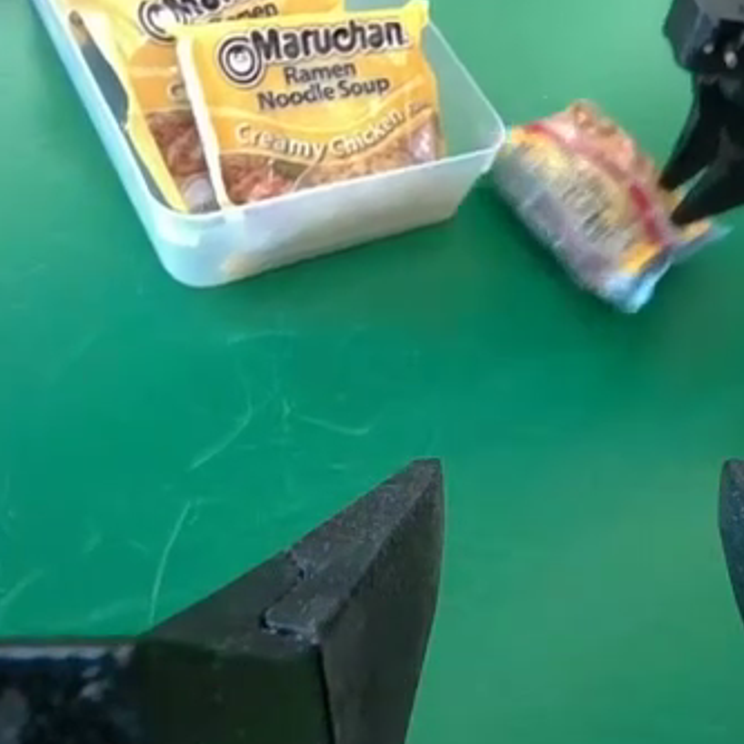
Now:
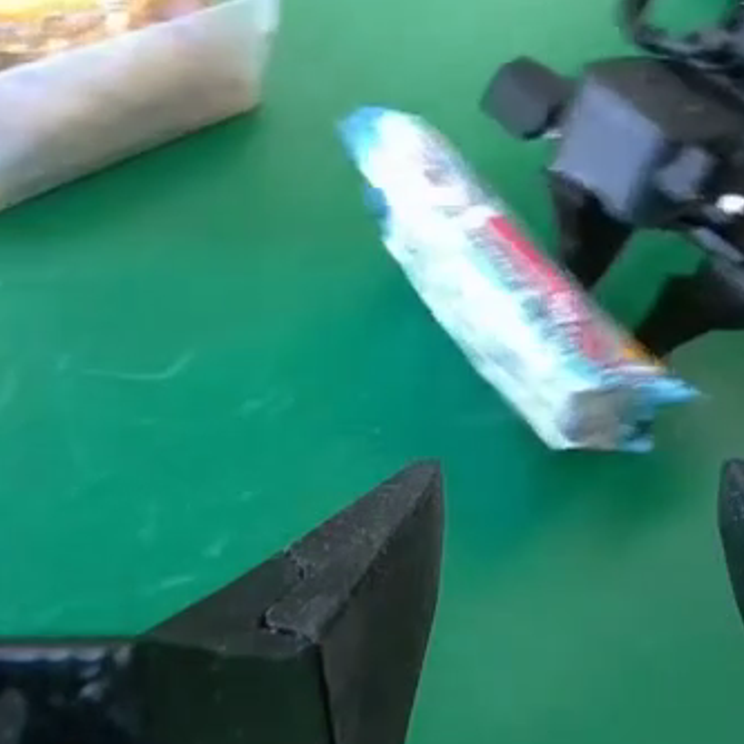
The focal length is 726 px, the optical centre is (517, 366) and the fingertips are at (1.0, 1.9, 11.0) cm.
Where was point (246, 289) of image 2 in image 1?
[426, 368]
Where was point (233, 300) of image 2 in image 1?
[415, 376]
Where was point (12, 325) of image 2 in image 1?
[257, 369]
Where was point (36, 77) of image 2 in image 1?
[320, 195]
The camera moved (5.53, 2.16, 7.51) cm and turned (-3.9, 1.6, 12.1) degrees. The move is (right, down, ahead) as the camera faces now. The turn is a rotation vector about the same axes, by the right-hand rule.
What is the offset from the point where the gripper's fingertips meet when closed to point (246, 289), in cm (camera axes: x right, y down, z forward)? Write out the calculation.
In image 1: (426, 368)
Lens distortion: small
With the camera's turn undone = (426, 368) rotated by (3.9, -1.6, -12.1) degrees = (403, 340)
Parallax in x = 403 − 246 = 157 px
Pixels from centre = 403 − 517 = -114 px
Depth = (focal length × move right − pixels from centre × move ahead) / parallax = (726 × 5.53 − (-114) × 7.51) / 157 = (4014.78 − (-856.14)) / 157 = 4870.92 / 157 = 31.0 cm
Right of the camera = (x − centre x) × depth / focal length = (246 − 517) × 31.0 / 726 = -11.6 cm
Down from the camera = (y − centre y) × depth / focal length = (289 − 366) × 31.0 / 726 = -3.3 cm
From the fingertips = (right, down, depth) − fingertips = (-11.6, -3.3, 31.0) − (1.0, 1.9, 11.0) = (-12.6, -5.2, 20.0) cm
Between the fingers? no
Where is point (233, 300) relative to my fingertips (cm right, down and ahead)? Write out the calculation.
In image 1: (415, 376)
Lens distortion: small
With the camera's turn undone = (415, 376) rotated by (3.9, -1.6, -12.1) degrees = (394, 350)
Parallax in x = 394 − 233 = 161 px
Pixels from centre = 394 − 517 = -123 px
Depth = (focal length × move right − pixels from centre × move ahead) / parallax = (726 × 5.53 − (-123) × 7.51) / 161 = (4014.78 − (-923.73)) / 161 = 4938.51 / 161 = 30.7 cm
Right of the camera = (x − centre x) × depth / focal length = (233 − 517) × 30.7 / 726 = -12.0 cm
Down from the camera = (y − centre y) × depth / focal length = (300 − 366) × 30.7 / 726 = -2.8 cm
From the fingertips = (right, down, depth) − fingertips = (-12.0, -2.8, 30.7) − (1.0, 1.9, 11.0) = (-13.0, -4.7, 19.7) cm
Between the fingers? no
